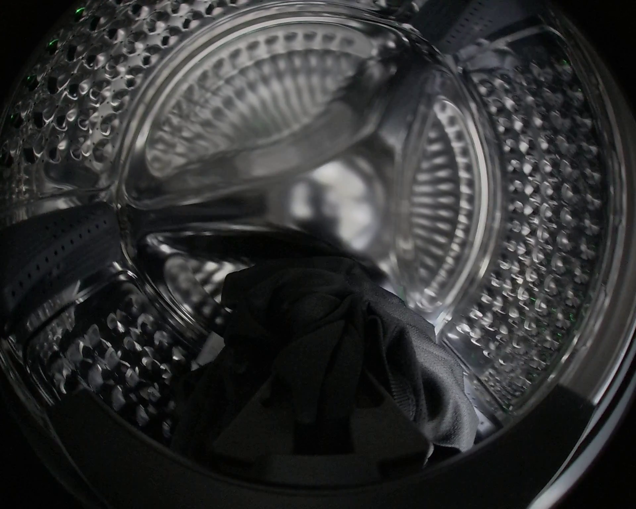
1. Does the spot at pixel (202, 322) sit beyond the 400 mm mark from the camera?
No.
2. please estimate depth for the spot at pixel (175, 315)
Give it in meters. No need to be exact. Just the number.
0.18
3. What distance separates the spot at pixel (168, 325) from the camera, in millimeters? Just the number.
167
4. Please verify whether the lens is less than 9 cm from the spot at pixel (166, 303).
No.
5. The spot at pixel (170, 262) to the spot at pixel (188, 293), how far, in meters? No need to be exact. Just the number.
0.04
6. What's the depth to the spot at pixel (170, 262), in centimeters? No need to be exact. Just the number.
16
